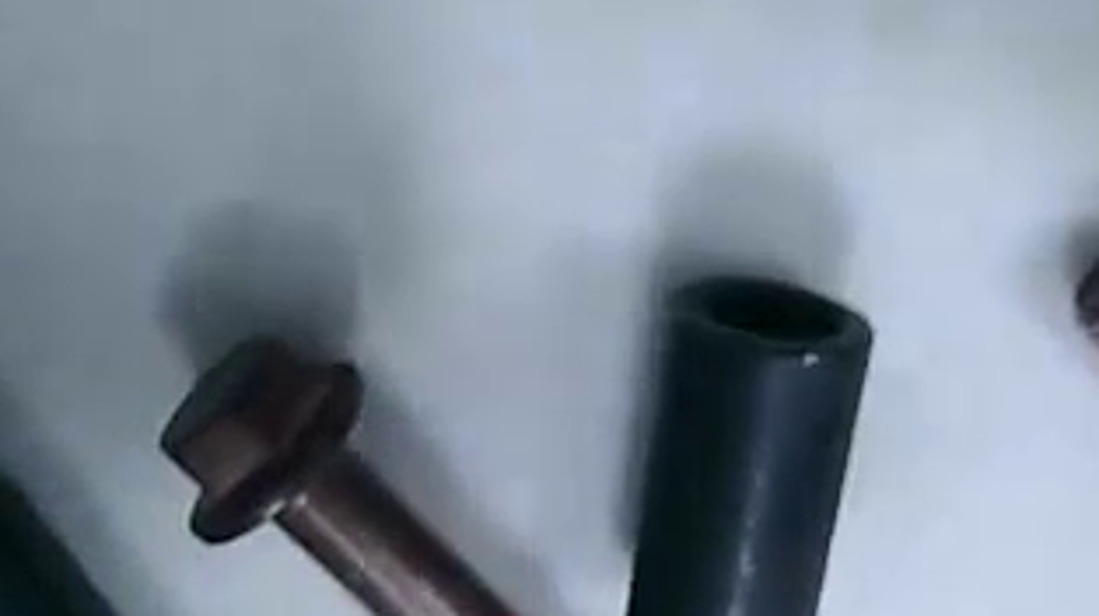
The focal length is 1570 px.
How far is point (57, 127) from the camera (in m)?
0.133
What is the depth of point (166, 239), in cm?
13.7
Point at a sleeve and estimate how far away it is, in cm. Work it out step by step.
Pixel: (743, 481)
Edge pixels: (646, 467), (838, 505)
Size in pixels = sqrt((838 - 646)^2 + (505 - 467)^2) = 196 px
Actual size ≈ 1.6 cm
Depth = focal length * actual size / size in pixels = 1570 * 1.6 / 196 = 12.8 cm
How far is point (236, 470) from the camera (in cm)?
12.8
